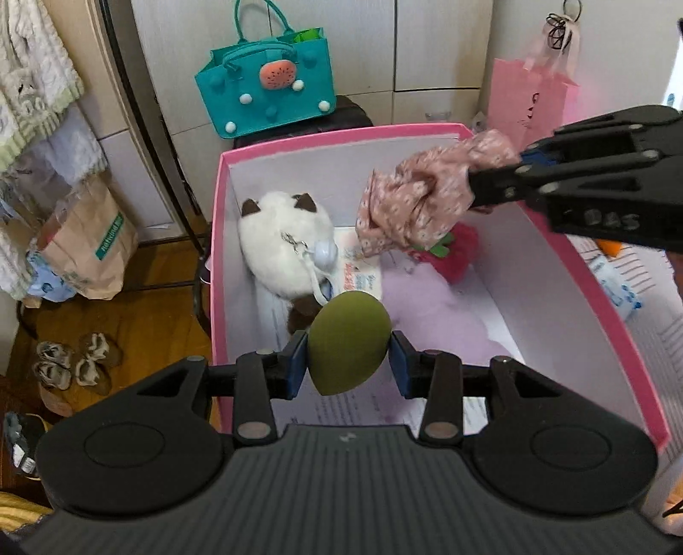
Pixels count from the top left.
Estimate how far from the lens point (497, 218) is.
23.1 centimetres
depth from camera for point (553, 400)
6.2 centimetres
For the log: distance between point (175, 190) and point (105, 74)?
51.3 centimetres
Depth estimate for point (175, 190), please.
101.8 centimetres
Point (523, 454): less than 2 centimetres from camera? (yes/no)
No
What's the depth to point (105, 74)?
63.5 centimetres
